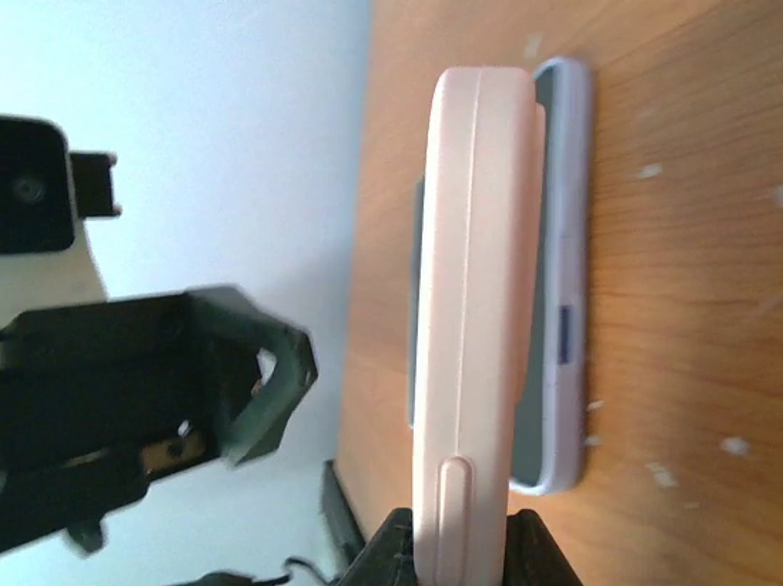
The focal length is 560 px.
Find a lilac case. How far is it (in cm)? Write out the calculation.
Location: (565, 285)
Opposite edges: (545, 494), (572, 59)
Size in the image = √((572 - 545)² + (494 - 59)²) = 436 px
Physical size ≈ 14.5 cm
Depth = focal length · physical size / size in the image = 560 · 14.5 / 436 = 18.6 cm
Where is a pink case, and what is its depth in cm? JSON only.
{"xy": [472, 257], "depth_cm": 6.5}
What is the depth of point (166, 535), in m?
0.684
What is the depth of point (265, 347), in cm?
17.0
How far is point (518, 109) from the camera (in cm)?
6.4
